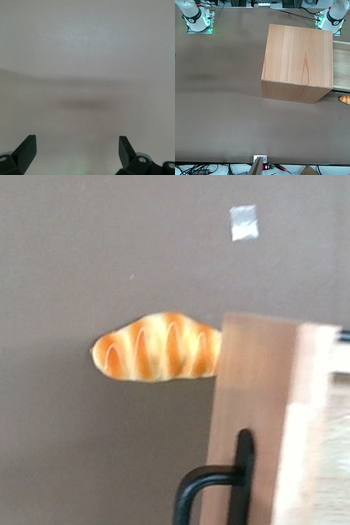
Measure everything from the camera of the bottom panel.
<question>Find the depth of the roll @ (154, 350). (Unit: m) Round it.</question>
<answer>Estimated at 0.48 meters.</answer>
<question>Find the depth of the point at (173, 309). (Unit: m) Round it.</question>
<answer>Estimated at 0.52 meters.</answer>
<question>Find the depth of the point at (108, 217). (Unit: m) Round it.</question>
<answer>Estimated at 0.50 meters.</answer>
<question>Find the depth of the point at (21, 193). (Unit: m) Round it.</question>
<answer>Estimated at 0.49 meters.</answer>
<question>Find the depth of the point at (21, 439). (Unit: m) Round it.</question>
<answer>Estimated at 0.51 meters.</answer>
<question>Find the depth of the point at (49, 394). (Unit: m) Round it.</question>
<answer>Estimated at 0.51 meters.</answer>
